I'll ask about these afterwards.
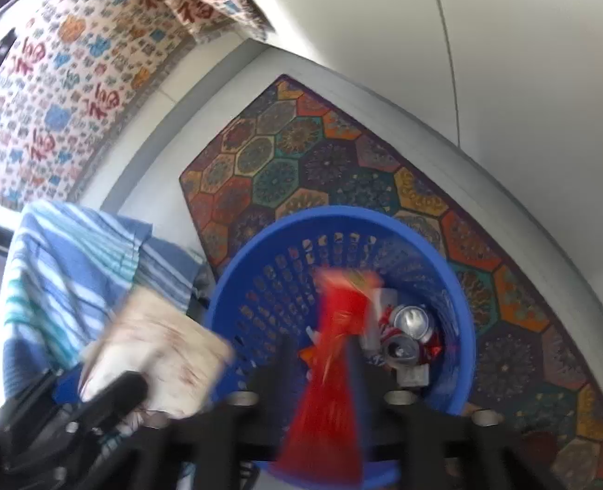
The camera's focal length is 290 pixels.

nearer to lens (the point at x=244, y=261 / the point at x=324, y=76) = the point at x=244, y=261
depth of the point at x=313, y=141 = 62.3 cm
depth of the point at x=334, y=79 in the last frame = 66.1 cm
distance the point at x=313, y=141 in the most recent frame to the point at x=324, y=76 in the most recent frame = 23.2 cm
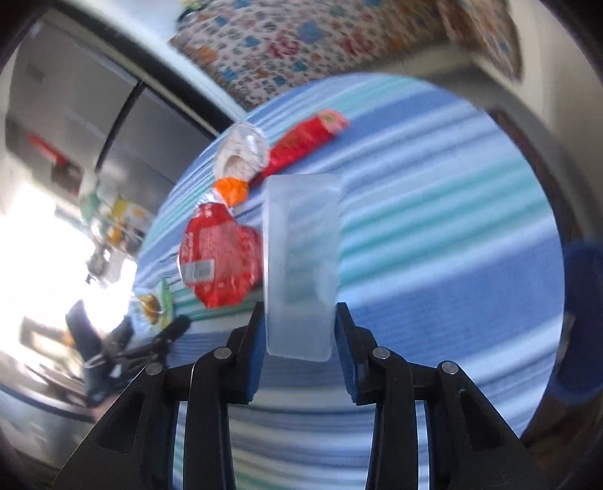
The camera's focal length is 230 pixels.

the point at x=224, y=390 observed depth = 6.3 cm
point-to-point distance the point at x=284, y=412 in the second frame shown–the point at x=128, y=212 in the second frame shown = 181.8 cm
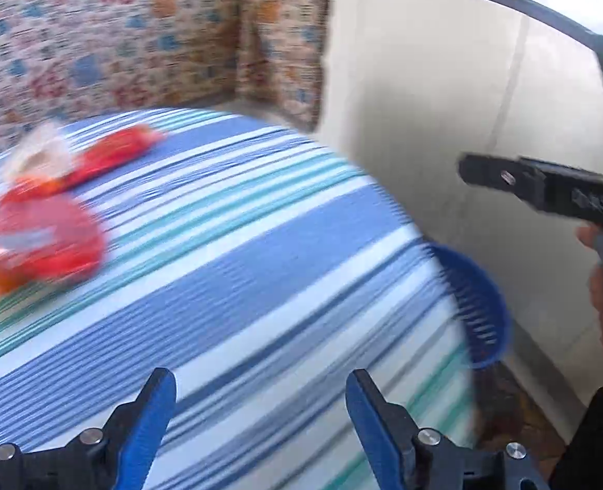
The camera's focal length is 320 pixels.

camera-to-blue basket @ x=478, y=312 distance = 53.0 cm
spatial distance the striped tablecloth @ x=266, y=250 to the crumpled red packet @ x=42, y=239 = 14.2 cm
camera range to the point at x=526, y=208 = 54.2 cm
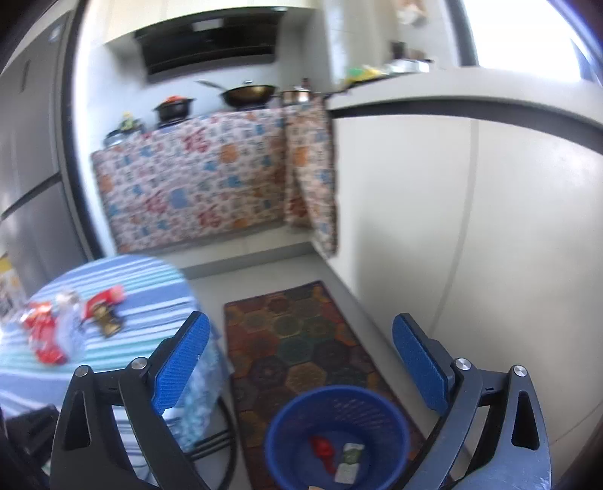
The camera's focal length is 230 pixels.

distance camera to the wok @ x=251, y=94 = 96.7 cm
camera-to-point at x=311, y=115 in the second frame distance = 24.7 cm
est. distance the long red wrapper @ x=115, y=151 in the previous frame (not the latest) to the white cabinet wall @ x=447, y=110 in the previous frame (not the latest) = 64.1 cm
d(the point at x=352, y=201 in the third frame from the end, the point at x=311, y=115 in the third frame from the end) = 15.8 cm
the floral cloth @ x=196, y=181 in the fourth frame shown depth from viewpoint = 91.5 cm
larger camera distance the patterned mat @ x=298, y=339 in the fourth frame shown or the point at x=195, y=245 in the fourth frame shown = the point at x=195, y=245 in the fourth frame shown
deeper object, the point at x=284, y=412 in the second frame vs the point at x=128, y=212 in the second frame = the point at x=128, y=212 in the second frame
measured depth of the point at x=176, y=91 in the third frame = 89.4 cm
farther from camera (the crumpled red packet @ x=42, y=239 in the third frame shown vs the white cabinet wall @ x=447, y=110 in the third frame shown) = the white cabinet wall
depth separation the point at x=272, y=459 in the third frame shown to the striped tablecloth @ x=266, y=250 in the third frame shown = 9.1 cm
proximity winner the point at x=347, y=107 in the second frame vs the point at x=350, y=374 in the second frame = the point at x=350, y=374 in the second frame
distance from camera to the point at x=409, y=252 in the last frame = 48.8 cm
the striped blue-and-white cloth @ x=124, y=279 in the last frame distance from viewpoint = 41.2 cm
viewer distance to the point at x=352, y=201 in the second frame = 15.9 cm
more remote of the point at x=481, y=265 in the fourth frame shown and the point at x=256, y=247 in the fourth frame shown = the point at x=256, y=247 in the fourth frame shown
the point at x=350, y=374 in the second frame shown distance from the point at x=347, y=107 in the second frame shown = 24.9 cm
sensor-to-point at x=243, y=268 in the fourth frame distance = 122.0 cm
